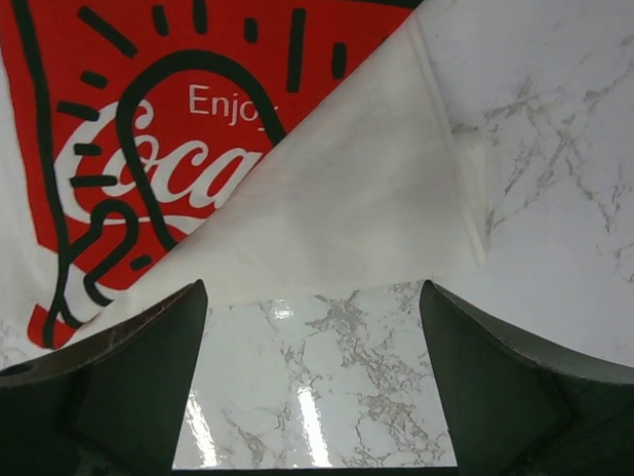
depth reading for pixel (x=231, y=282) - 9 inches
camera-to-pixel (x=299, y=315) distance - 9 inches
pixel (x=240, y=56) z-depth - 7 inches
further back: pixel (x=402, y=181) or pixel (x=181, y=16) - pixel (x=402, y=181)
